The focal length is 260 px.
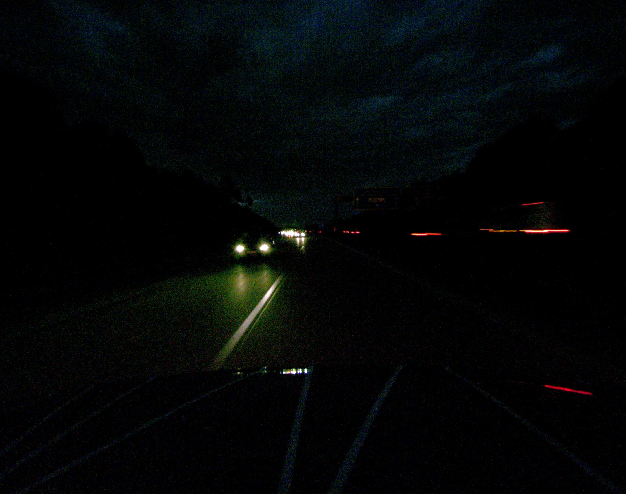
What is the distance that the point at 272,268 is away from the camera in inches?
481

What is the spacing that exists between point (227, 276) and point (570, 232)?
32442 mm

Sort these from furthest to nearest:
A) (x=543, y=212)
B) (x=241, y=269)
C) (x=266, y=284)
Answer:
(x=543, y=212) > (x=241, y=269) > (x=266, y=284)

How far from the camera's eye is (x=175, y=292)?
787 centimetres

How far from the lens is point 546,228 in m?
26.0

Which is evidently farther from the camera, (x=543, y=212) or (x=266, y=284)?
(x=543, y=212)

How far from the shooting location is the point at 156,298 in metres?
7.21

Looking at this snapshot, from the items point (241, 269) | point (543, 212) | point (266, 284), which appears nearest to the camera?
point (266, 284)

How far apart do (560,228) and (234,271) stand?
30.5 metres

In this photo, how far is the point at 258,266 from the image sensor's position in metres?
13.1

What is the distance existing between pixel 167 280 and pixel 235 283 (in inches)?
120

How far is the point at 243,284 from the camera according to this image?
28.2ft

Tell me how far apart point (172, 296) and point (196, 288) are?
932 mm

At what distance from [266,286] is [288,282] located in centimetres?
86

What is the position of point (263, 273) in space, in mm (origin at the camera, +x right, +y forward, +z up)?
(-2057, 10811, -1074)

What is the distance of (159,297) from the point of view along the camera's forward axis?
7.24m

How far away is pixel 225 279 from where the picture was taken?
31.7ft

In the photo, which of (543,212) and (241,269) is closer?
(241,269)

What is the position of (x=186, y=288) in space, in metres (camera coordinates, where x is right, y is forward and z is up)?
(-4.02, 8.41, -1.31)

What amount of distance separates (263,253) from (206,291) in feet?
23.4

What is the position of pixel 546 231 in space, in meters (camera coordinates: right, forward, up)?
(22.79, 25.93, 1.57)

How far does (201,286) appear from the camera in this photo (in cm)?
859
